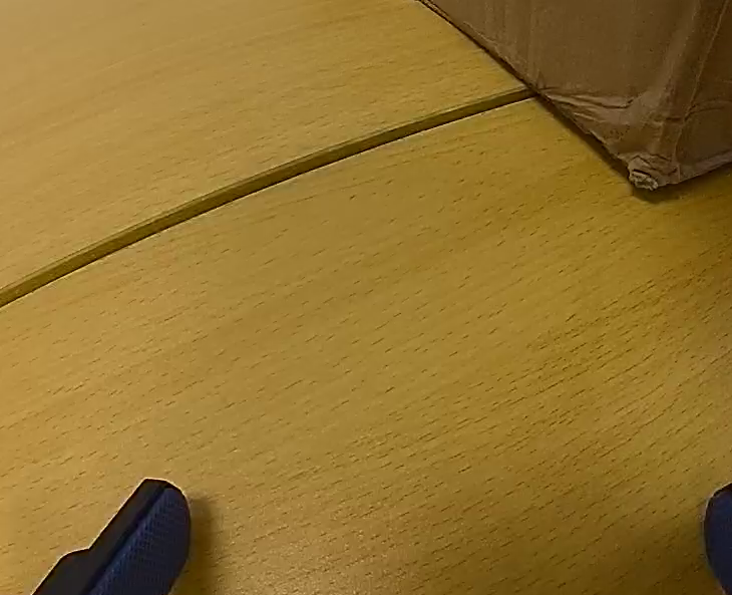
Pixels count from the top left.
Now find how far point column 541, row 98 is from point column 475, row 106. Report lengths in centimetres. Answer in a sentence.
The 3D distance between point column 475, row 106 and point column 541, row 98 comes to 2.6 cm.
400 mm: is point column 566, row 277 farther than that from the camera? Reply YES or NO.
NO
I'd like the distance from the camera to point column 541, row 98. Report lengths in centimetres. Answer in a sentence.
Relative to the camera, point column 541, row 98 sits at a depth of 21.8 cm.
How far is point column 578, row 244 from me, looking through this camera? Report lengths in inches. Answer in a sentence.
Measured from the camera, point column 578, row 244 is 6.9 in away.
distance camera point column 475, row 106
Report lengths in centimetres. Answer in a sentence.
The depth of point column 475, row 106 is 21.9 cm.
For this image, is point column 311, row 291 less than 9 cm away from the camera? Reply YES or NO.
NO
